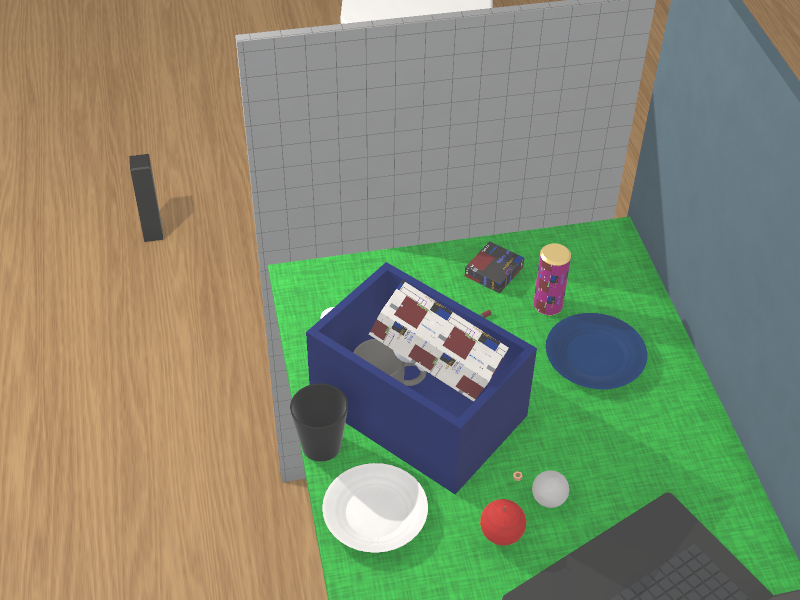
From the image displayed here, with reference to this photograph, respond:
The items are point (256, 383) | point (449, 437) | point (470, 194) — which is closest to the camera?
point (449, 437)

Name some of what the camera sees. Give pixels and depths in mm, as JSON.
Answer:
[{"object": "can", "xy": [552, 279], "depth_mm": 2076}, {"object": "box", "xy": [494, 267], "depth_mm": 2191}]

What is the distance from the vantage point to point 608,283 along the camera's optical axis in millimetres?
2203

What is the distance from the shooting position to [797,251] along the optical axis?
168.0 centimetres

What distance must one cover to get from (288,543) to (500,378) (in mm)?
1146

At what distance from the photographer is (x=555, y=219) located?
2.450m

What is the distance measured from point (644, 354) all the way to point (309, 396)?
0.586 meters

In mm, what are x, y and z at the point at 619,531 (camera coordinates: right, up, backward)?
(333, -351, -1827)

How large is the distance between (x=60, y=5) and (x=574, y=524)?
3.189m

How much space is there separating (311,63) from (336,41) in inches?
2.32

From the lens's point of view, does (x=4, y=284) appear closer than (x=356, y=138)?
No

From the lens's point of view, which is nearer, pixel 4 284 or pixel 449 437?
pixel 449 437

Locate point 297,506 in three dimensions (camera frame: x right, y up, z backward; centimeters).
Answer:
(-24.4, -49.1, -286.8)

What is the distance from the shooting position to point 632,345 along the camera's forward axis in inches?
82.10

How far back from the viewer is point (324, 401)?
1920mm

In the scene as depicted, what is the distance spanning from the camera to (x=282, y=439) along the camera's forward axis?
2793 mm

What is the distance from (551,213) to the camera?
243.5 cm

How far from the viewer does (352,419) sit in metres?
1.954
